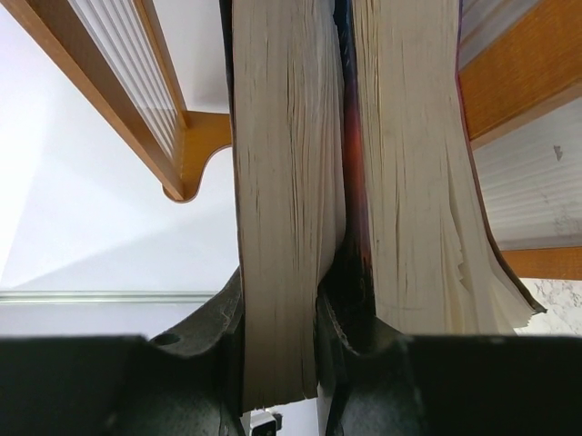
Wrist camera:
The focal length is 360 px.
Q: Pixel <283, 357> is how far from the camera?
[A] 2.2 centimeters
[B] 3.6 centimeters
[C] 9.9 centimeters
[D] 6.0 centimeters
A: [C] 9.9 centimeters
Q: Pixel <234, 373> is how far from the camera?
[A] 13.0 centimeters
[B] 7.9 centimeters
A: [B] 7.9 centimeters
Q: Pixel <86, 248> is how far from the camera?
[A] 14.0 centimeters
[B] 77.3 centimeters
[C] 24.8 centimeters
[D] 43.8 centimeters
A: [B] 77.3 centimeters
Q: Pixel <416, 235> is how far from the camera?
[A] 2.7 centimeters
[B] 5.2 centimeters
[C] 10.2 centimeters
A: [C] 10.2 centimeters
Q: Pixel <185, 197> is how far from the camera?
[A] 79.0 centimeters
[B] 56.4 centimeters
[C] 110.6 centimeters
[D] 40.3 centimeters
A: [D] 40.3 centimeters
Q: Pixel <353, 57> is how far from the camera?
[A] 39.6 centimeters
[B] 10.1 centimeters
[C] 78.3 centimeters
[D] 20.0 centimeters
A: [B] 10.1 centimeters
